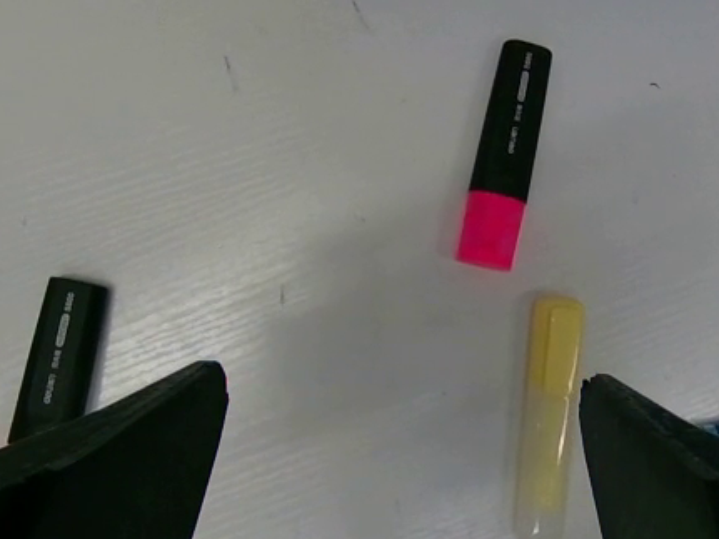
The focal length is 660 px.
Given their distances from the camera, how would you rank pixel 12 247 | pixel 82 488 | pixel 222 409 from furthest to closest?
1. pixel 12 247
2. pixel 222 409
3. pixel 82 488

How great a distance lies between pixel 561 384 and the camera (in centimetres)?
29.5

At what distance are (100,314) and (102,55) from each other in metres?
0.113

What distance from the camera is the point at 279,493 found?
30.1 centimetres

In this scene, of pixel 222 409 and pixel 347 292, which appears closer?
pixel 222 409

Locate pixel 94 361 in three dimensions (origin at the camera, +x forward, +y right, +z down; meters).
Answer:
(0.296, -0.115, 0.040)

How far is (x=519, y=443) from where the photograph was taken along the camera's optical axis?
30.5cm

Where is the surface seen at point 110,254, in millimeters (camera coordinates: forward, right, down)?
(301, -109, -6)

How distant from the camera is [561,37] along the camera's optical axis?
1.020ft

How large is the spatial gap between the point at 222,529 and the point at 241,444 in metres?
0.040

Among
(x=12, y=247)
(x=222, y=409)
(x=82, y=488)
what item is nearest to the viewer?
(x=82, y=488)

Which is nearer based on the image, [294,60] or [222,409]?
[222,409]

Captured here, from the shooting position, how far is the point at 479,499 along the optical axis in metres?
0.304

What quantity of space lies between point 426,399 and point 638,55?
0.641 feet

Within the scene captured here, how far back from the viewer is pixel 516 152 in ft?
0.968

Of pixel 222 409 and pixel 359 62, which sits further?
pixel 359 62

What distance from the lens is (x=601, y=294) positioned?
0.309 m

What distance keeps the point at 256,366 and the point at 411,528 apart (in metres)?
0.106

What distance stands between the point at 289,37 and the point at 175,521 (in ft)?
0.775

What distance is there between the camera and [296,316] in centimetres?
30.3

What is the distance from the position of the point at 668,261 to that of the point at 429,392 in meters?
0.135

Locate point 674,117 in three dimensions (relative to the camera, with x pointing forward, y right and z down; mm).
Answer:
(312, 155, -75)

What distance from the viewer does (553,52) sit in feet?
1.019
